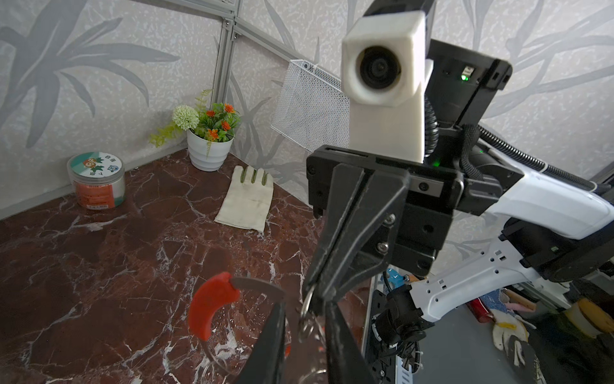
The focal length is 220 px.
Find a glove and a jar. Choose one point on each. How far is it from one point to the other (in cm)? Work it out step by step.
Glove: at (247, 199), depth ≈ 64.6 cm
Jar: at (96, 181), depth ≈ 41.9 cm
Difference in the image plane ≈ 23.5 cm
Depth difference = 64.6 − 41.9 = 22.7 cm
Total distance = √(difference in the image plane² + depth difference²) = √(23.5² + 22.7²) = 32.7 cm
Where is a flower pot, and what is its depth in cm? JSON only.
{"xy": [210, 149], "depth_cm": 60.4}
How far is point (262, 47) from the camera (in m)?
0.654
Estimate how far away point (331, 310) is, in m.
0.085
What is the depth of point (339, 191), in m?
0.129
